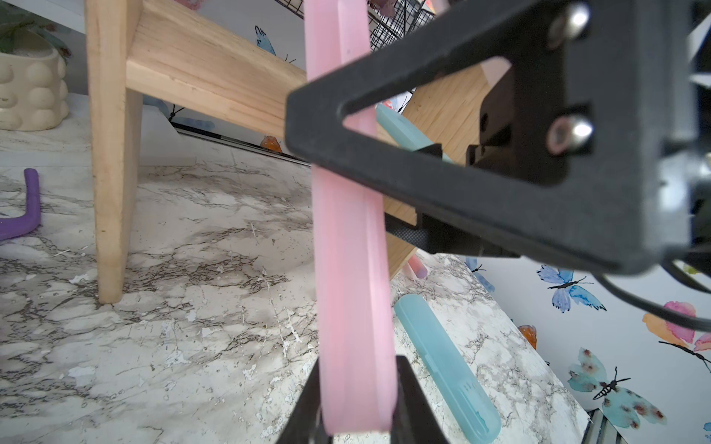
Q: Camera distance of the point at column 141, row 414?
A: 19.7 cm
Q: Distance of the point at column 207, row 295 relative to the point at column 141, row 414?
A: 11.2 cm
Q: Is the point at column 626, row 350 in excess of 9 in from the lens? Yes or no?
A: yes
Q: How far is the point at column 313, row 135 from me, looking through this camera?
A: 6.3 cm
